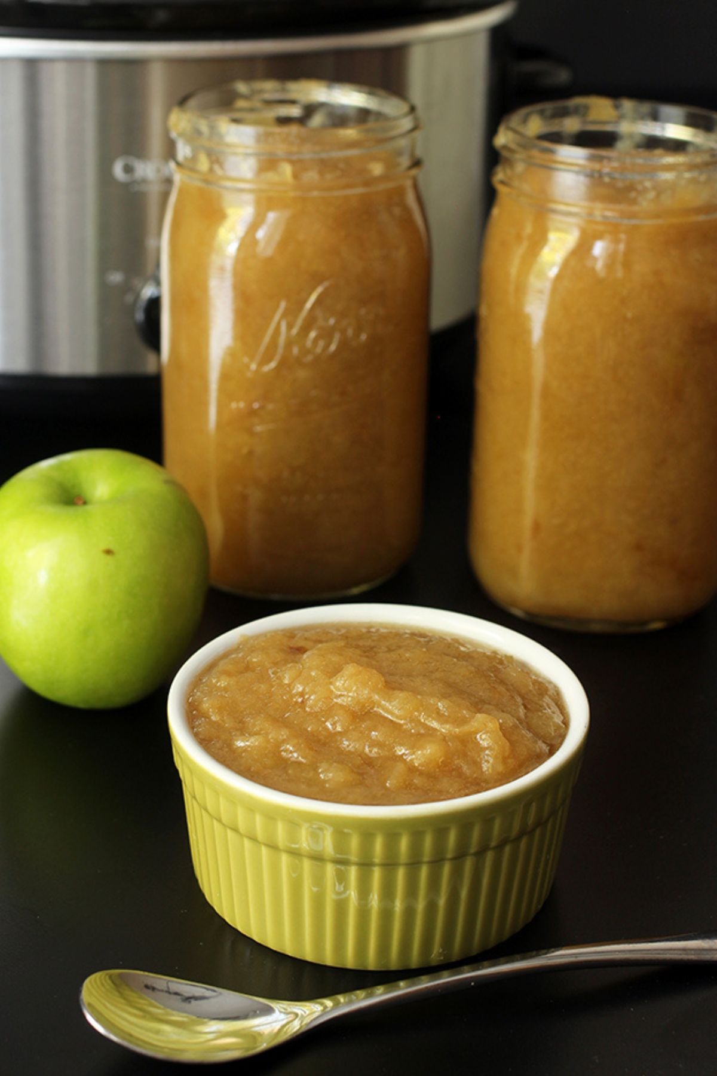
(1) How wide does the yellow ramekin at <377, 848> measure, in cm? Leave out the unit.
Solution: 9.3
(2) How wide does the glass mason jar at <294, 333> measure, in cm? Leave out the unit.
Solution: 8.2
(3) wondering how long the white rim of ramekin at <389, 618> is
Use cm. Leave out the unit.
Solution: 11.2
